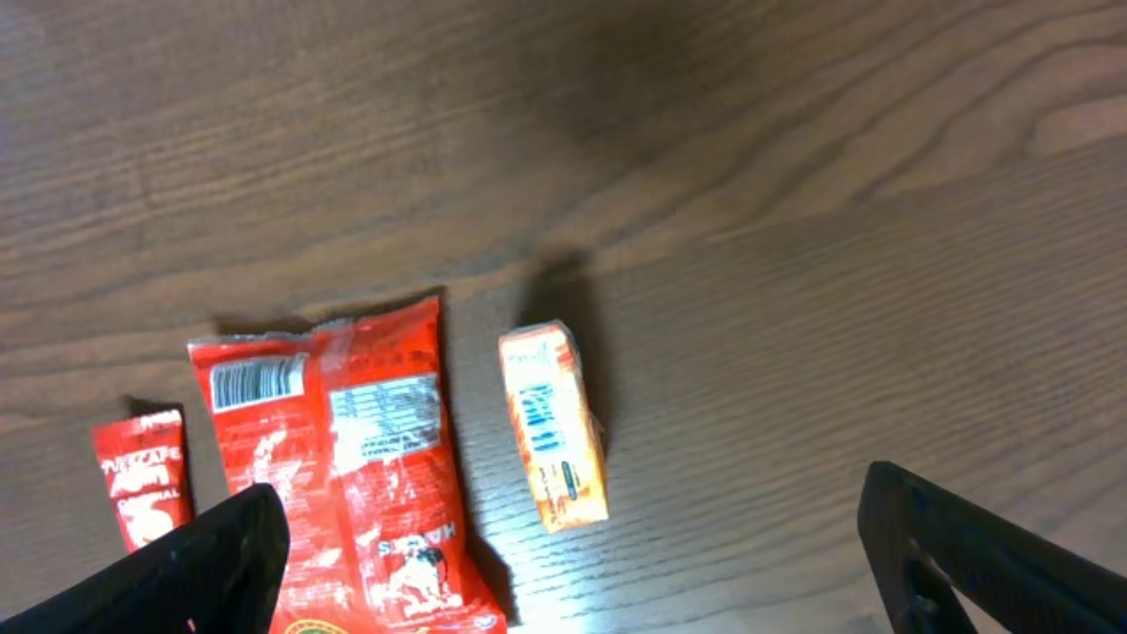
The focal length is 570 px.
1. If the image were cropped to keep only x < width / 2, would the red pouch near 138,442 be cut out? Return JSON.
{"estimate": "no"}
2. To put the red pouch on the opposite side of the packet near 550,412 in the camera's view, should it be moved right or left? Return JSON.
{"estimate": "right"}
